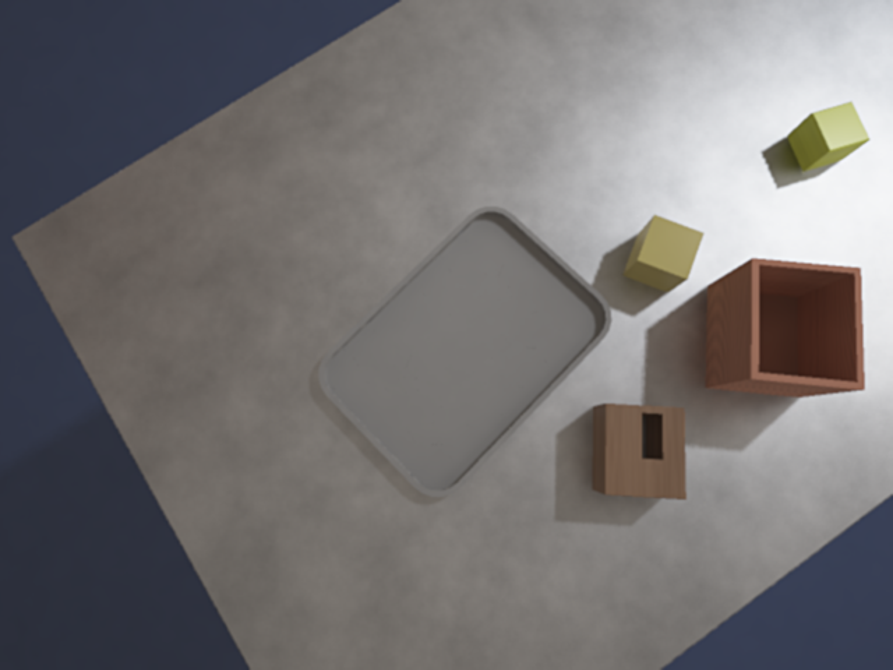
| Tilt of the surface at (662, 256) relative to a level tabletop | 0 deg |
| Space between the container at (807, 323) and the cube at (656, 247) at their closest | 3 cm |
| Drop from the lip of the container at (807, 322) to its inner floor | 7 cm |
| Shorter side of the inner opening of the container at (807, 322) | 6 cm |
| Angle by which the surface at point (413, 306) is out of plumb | 90 deg |
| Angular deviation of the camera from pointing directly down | 11 deg |
